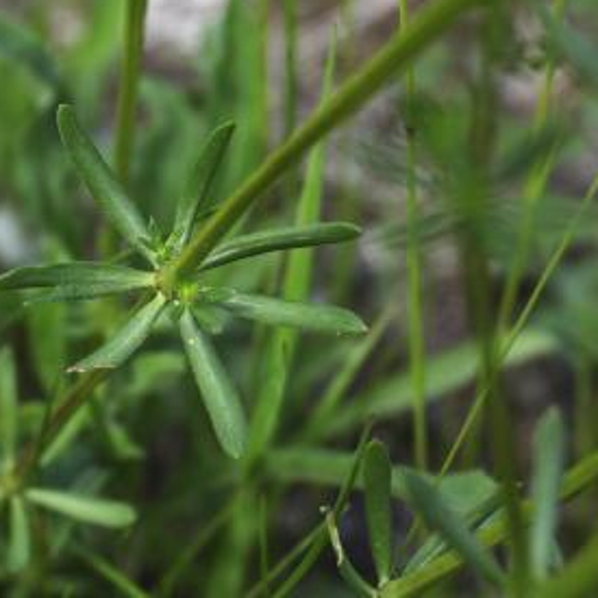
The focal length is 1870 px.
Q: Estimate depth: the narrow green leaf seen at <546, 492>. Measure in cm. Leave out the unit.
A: 17.2
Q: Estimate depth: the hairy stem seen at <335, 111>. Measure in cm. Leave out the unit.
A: 16.0
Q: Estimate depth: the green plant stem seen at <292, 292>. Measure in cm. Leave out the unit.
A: 25.3
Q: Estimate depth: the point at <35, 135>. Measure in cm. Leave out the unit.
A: 32.1
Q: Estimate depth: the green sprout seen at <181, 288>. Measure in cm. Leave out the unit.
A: 19.1
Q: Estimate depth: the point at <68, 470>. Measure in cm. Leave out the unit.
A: 25.9
